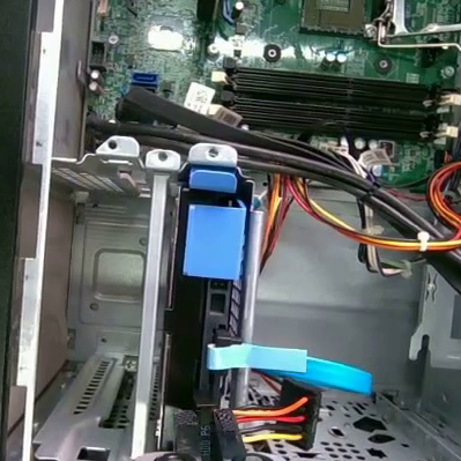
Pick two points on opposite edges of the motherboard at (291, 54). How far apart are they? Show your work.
Actual size ≈ 23.2 cm
Endpoints: (94, 8), (446, 91)
Apparent size = √((446 - 94)² + (91 - 8)²) = 362 px
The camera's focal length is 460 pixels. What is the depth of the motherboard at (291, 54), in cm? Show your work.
Depth = focal length × actual size / apparent size = 460 × 23.2 / 362 = 29.5 cm
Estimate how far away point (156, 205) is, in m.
0.168
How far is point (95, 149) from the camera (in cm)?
29.6
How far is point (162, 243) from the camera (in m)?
0.169
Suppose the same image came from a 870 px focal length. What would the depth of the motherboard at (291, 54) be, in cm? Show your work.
Depth = focal length × actual size / apparent size = 870 × 23.2 / 362 = 55.8 cm
